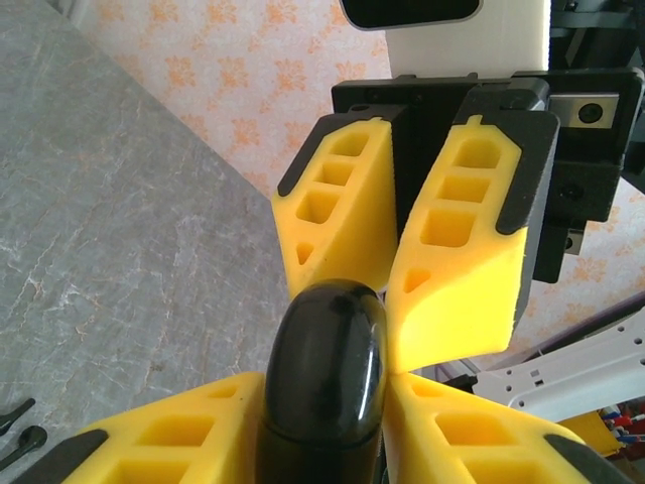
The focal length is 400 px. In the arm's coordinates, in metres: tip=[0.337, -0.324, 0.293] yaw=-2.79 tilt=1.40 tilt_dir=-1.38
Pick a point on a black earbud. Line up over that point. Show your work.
Black earbud: at (32, 439)
Spot straight below the gripper: (322, 389)
Error right in the picture ~ -0.028 m
Error up in the picture ~ 0.072 m, after correcting for the viewing angle (in raw pixels, the point is below the landing spot)
Picture right, in the arm's axes = (cos(yaw), sin(yaw)) = (cos(-2.79), sin(-2.79)) = (-0.939, -0.344)
Picture up, in the arm's axes = (-sin(yaw), cos(yaw)) = (0.344, -0.939)
Move = error right * picture right + error up * picture up = -0.028 * (-0.939, -0.344) + 0.072 * (0.344, -0.939) = (0.051, -0.058) m
Target = tip + move = (0.337, -0.324) + (0.051, -0.058) = (0.388, -0.382) m
Length of the move = sqrt(0.051**2 + (-0.058)**2) = 0.077 m
Lined up before moving (within 0.02 m)? 0.077 >= 0.02, so no
